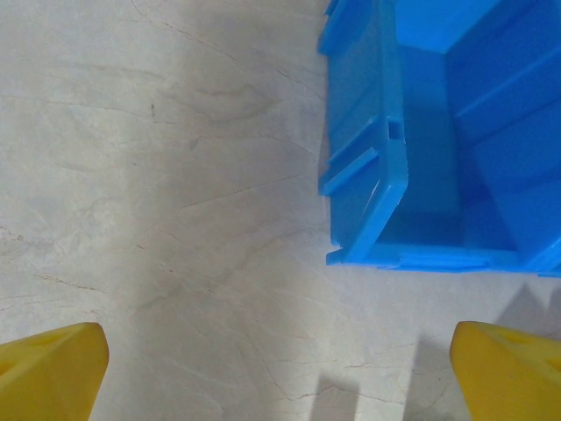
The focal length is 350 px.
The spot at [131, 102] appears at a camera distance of 0.27m.
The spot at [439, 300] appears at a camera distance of 0.29m.
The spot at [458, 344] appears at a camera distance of 0.09m.
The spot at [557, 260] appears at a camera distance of 0.24m.
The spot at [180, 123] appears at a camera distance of 0.27m.
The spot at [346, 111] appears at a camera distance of 0.26m.
